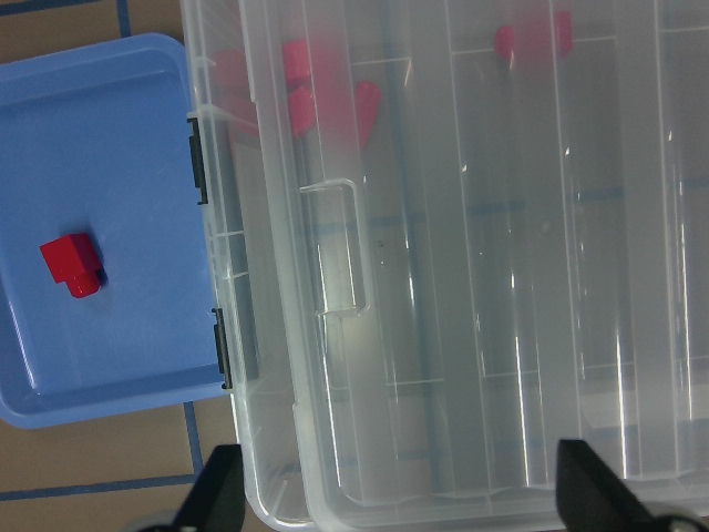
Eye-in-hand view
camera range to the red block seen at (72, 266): 470 millimeters.
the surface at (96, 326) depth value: 499 millimeters.
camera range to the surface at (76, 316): 498 millimeters.
